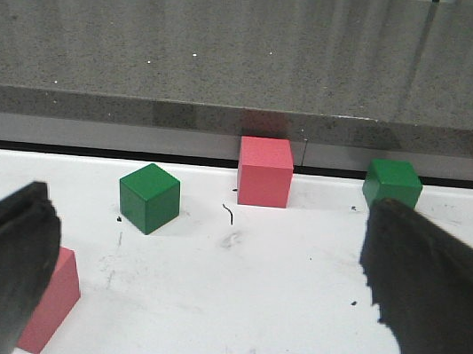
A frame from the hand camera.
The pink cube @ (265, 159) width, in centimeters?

About 6.1 cm across.

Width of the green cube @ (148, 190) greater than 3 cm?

yes

